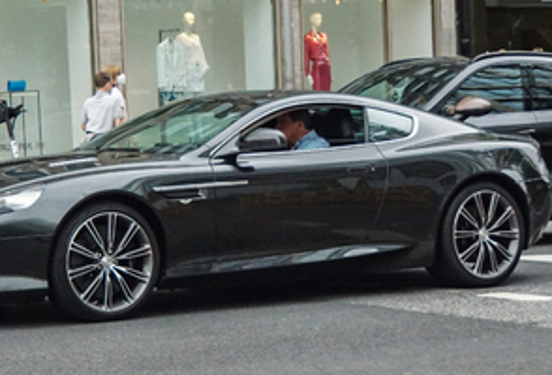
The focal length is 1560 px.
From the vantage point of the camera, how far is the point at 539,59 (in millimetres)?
14287

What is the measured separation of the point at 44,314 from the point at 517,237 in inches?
134

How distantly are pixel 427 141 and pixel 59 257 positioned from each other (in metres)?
2.88

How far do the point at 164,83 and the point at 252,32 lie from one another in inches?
79.8

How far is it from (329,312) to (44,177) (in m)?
1.98

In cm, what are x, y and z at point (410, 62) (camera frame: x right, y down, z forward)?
(125, -117, 1472)

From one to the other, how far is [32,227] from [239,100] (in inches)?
81.8

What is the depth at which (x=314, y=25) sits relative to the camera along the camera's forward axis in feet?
86.2

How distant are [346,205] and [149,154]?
134cm

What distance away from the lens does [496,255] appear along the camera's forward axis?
36.1 feet

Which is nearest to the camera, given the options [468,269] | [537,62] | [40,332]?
[40,332]

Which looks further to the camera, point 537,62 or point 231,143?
point 537,62

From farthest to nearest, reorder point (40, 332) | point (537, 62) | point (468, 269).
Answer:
1. point (537, 62)
2. point (468, 269)
3. point (40, 332)

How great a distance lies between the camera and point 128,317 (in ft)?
31.5

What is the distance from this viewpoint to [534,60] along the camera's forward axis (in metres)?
14.2

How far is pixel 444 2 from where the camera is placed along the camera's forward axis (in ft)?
91.0

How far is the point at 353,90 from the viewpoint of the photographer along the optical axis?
45.9 feet

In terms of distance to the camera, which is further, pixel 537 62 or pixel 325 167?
pixel 537 62

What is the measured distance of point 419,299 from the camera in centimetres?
1038

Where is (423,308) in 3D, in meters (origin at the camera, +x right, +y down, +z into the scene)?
(0.93, 0.76, 9.90)

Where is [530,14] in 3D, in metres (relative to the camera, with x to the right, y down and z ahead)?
(4.82, -3.29, 29.93)

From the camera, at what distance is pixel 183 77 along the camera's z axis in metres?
24.7

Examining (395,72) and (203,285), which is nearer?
(203,285)
